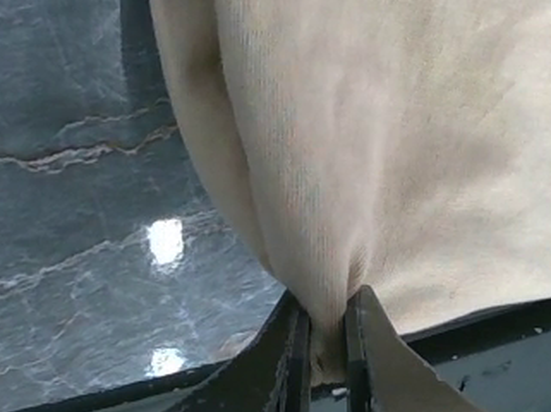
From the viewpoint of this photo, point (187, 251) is 17.1 cm away.
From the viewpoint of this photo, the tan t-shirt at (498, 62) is 16.4 cm away.
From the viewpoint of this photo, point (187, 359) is 18.4 cm away.
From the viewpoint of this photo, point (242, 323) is 18.8 cm away.
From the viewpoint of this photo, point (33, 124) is 14.4 cm away.
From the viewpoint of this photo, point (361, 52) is 14.7 cm away.
